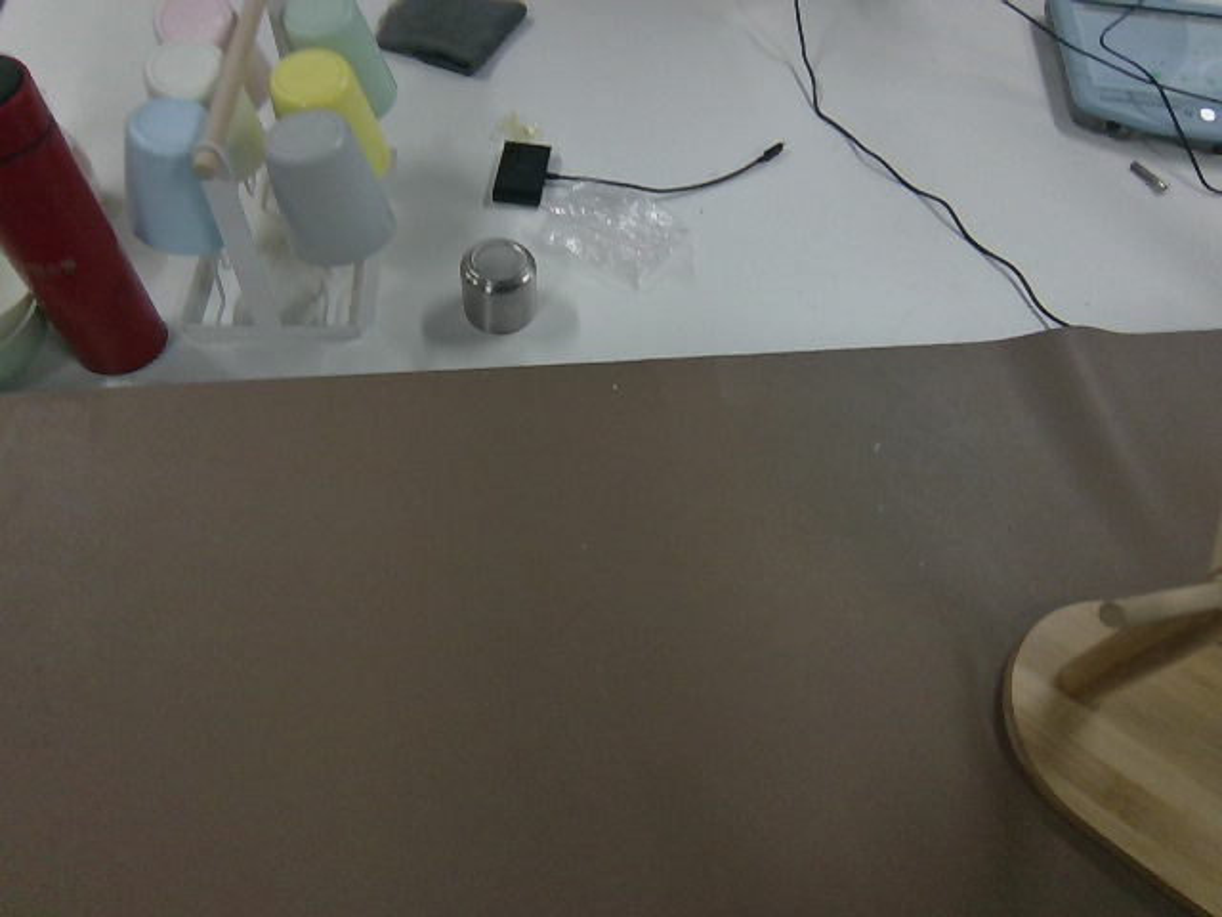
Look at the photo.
the cup seen at column 333, row 201, width
Tell me briefly. -> Looks like 6.1 cm.
how long the cup seen at column 333, row 201 in real life
Tell me briefly. -> Maybe 9.9 cm.
What depth does the camera see the cup seen at column 333, row 201 at? Tell me briefly. -> 56.3 cm or so.
